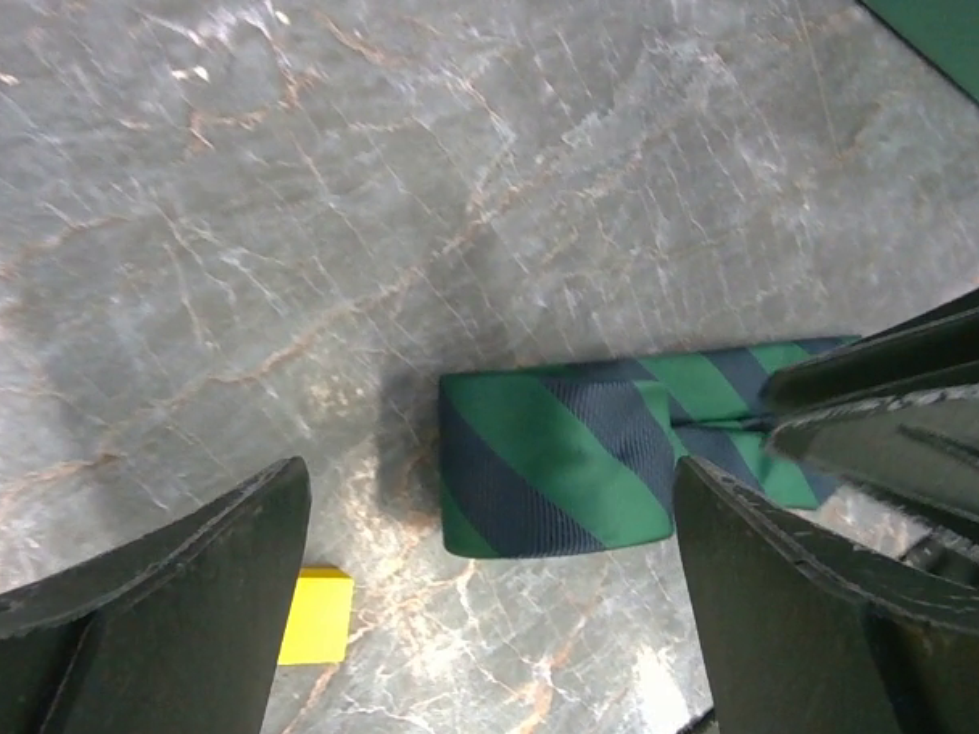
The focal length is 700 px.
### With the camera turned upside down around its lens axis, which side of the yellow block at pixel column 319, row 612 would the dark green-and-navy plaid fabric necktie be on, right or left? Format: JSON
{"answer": "left"}

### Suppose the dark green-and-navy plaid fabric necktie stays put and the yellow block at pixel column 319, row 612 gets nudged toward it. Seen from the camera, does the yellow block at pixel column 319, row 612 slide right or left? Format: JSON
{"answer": "right"}

